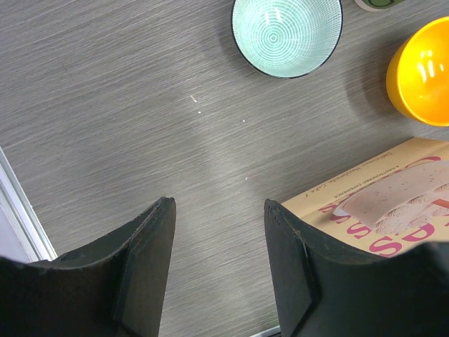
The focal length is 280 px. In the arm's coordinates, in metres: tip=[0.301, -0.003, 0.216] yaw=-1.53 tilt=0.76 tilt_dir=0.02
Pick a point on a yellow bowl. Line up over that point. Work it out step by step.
Yellow bowl: pixel (418, 68)
Where the gripper would land: (217, 165)
Gap right in the picture ~ 0.239 m
Gap up in the picture ~ 0.118 m
Picture right, in the arm's axes = (cos(yaw), sin(yaw)) = (cos(-1.53), sin(-1.53)) = (0.041, -0.999)
Picture up, in the arm's axes = (-sin(yaw), cos(yaw)) = (0.999, 0.041)
Move = gap right * picture right + gap up * picture up = 0.239 * (0.041, -0.999) + 0.118 * (0.999, 0.041) = (0.128, -0.234) m
Goal = tip + move = (0.301, -0.003) + (0.128, -0.234) = (0.429, -0.237) m
Length of the move = sqrt(0.128**2 + (-0.234)**2) = 0.267 m
Lined up already (within 0.02 m)? 0.267 >= 0.02, so no
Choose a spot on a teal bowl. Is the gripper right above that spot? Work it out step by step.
Teal bowl: pixel (285, 38)
Where the gripper would land: (217, 165)
Gap right in the picture ~ 0.080 m
Gap up in the picture ~ 0.151 m
Picture right, in the arm's axes = (cos(yaw), sin(yaw)) = (cos(-1.53), sin(-1.53)) = (0.041, -0.999)
Picture up, in the arm's axes = (-sin(yaw), cos(yaw)) = (0.999, 0.041)
Move = gap right * picture right + gap up * picture up = 0.080 * (0.041, -0.999) + 0.151 * (0.999, 0.041) = (0.154, -0.074) m
Goal = tip + move = (0.301, -0.003) + (0.154, -0.074) = (0.455, -0.077) m
Length of the move = sqrt(0.154**2 + (-0.074)**2) = 0.171 m
Lined up (within 0.02 m)? 0.171 >= 0.02, so no
